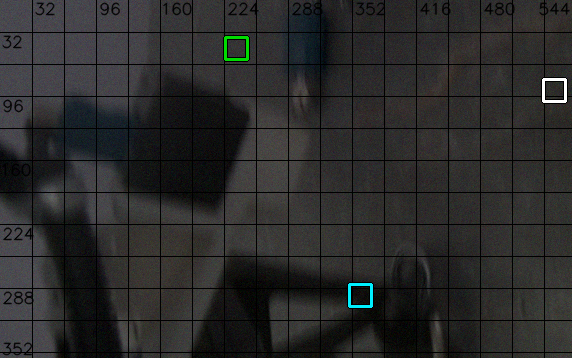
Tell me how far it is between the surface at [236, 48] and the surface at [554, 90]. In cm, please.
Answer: 30 cm.
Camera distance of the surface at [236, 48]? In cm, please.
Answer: 43 cm.
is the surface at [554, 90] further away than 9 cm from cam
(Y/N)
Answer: Y.
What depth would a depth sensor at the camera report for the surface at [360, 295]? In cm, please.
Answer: 24 cm.
